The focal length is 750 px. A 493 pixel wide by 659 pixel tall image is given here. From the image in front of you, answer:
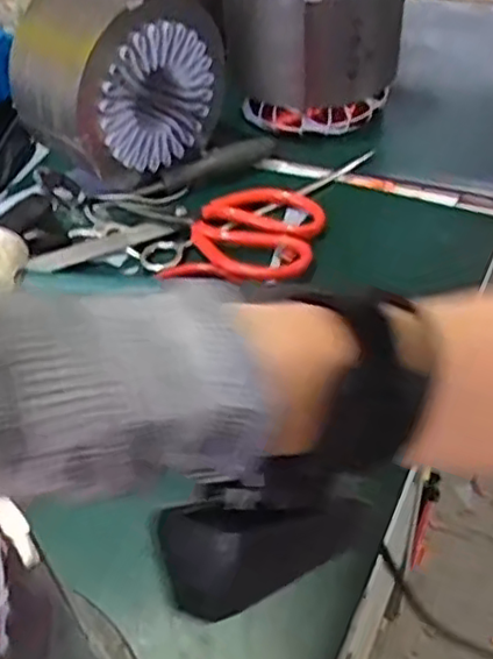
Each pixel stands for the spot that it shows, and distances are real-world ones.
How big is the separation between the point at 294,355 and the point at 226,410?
3.4 centimetres

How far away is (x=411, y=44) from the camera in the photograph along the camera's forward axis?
83.6 cm

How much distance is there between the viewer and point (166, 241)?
0.57m

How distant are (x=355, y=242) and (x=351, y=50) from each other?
154 mm

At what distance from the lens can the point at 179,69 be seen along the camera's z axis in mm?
596

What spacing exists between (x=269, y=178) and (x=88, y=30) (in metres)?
0.17

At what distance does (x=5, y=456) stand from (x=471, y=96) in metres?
0.79

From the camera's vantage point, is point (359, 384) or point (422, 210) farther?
point (422, 210)

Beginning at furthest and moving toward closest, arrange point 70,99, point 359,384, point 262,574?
point 70,99, point 262,574, point 359,384

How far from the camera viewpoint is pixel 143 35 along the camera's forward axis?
0.55m

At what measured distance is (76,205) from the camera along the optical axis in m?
0.61

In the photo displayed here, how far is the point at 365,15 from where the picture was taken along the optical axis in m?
0.60

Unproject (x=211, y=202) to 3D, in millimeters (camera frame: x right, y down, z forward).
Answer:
(-28, -99, 586)

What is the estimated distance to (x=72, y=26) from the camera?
56.3cm

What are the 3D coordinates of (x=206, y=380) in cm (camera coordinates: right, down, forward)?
(-0.9, 1.1, 16.4)

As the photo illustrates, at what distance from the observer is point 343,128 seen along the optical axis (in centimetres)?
66.1

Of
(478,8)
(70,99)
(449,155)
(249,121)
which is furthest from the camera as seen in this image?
(449,155)

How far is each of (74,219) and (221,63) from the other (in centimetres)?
18.1

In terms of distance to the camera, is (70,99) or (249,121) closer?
(70,99)

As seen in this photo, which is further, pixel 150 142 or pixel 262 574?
pixel 150 142

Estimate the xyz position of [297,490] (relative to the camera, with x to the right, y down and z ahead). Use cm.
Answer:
(1.5, 4.6, 21.3)

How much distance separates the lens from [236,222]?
22.51 inches

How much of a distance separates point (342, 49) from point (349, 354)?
1.577 ft
